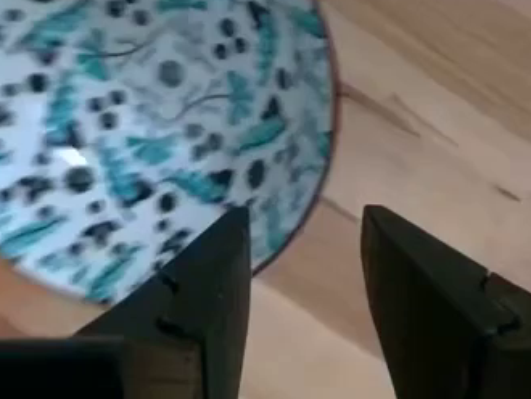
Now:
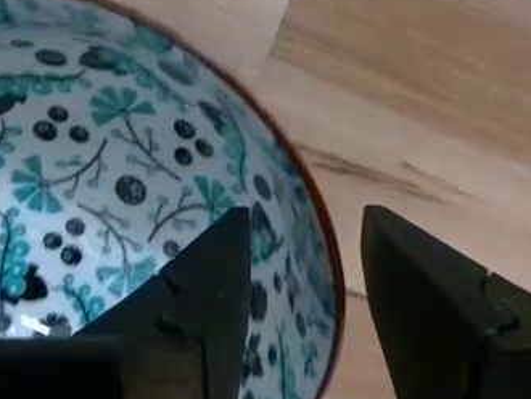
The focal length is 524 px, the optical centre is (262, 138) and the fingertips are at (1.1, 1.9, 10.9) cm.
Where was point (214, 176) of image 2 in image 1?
[243, 71]
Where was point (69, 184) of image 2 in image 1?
[122, 59]
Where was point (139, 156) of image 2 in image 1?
[184, 46]
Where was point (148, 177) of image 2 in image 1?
[188, 65]
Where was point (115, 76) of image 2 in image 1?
out of view
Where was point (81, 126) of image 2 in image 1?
[145, 11]
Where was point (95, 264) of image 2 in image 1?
[127, 132]
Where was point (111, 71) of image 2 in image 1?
out of view
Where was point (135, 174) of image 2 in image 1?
[178, 61]
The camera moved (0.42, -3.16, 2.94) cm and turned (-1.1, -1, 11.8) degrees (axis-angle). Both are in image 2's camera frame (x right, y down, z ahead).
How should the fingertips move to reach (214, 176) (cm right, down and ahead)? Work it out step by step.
In image 1: (243, 71)
Lens distortion: small
Without the rotation = (243, 71) rotated by (1.1, 1, -11.8) degrees = (238, 65)
Parallax in y = 65 - 176 = -111 px
Pixels from centre = 65 - 138 = -73 px
Depth = (focal length × move down - pixels from centre × move ahead) / parallax = (524 × (-3.16) - (-73) × 2.94) / (-111) = (-1655.84 - (-214.62)) / (-111) = -1441.22 / (-111) = 13.0 cm
Right of the camera = (x - centre x) × depth / focal length = (214 - 262) × 13.0 / 524 = -1.2 cm
Down from the camera = (y - centre y) × depth / focal length = (176 - 138) × 13.0 / 524 = 0.9 cm
Offset = (right, down, depth) - fingertips = (-1.2, 0.9, 13.0) - (1.1, 1.9, 10.9) = (-2.3, -1.0, 2.1) cm
Would the fingertips close on that exact spot? no
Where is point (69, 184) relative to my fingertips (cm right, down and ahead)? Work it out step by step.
In image 1: (122, 59)
Lens distortion: small
Without the rotation = (122, 59) rotated by (1.1, 1, -11.8) degrees = (117, 78)
Parallax in y = 78 - 184 = -106 px
Pixels from centre = 78 - 138 = -60 px
Depth = (focal length × move down - pixels from centre × move ahead) / parallax = (524 × (-3.16) - (-60) × 2.94) / (-106) = (-1655.84 - (-176.4)) / (-106) = -1479.44 / (-106) = 14.0 cm
Right of the camera = (x - centre x) × depth / focal length = (69 - 262) × 14.0 / 524 = -5.2 cm
Down from the camera = (y - centre y) × depth / focal length = (184 - 138) × 14.0 / 524 = 1.2 cm
Offset = (right, down, depth) - fingertips = (-5.2, 1.2, 14.0) - (1.1, 1.9, 10.9) = (-6.3, -0.7, 3.1) cm
Would the fingertips close on that exact spot? no
